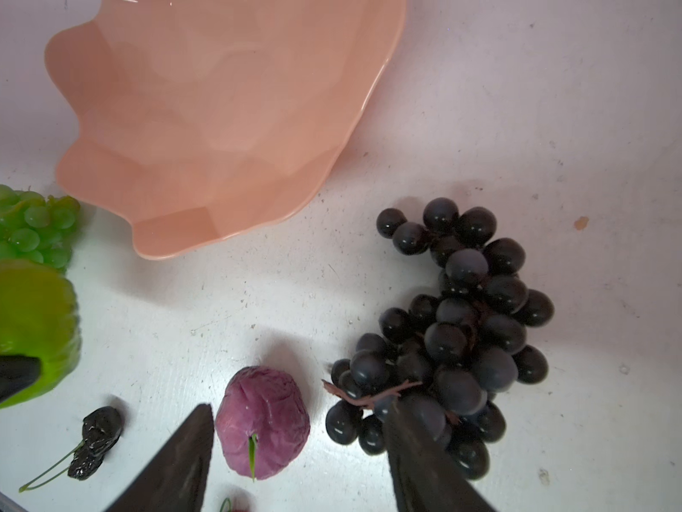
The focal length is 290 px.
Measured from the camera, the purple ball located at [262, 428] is 6 in away.
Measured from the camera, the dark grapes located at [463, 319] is 6 in away.
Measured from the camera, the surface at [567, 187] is 7 in away.
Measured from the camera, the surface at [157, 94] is 9 in away.
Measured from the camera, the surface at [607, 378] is 7 in away.
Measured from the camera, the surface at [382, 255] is 8 in away.
